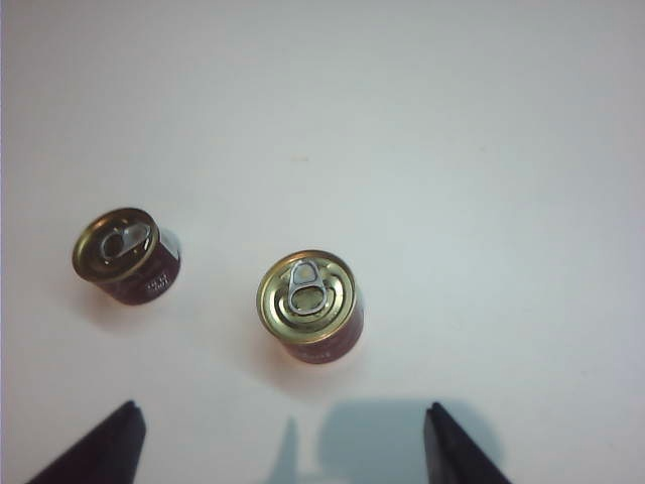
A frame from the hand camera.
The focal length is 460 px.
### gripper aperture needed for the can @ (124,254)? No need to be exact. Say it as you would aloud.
sixty-four millimetres

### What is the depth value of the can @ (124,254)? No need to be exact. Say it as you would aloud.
two hundred eighty-three millimetres

